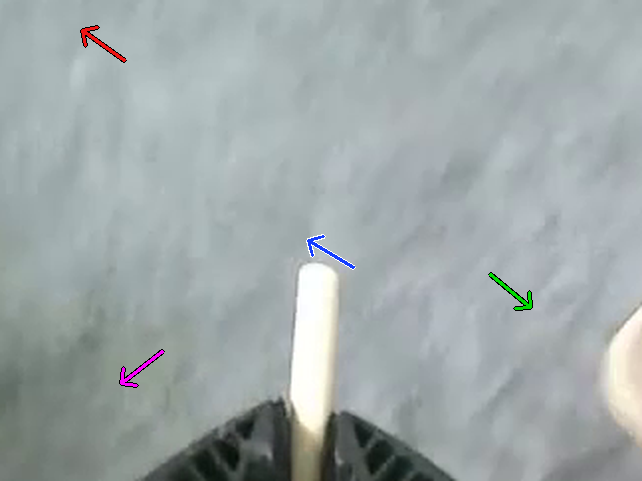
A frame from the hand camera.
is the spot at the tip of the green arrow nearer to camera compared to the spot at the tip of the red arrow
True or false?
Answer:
True.
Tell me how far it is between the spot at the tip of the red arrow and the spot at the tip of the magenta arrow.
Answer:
128 millimeters.
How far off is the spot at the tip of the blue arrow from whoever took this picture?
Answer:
273 millimeters.
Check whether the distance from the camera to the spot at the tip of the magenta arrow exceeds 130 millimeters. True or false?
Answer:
True.
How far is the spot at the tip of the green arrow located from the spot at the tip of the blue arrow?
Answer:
69 millimeters.
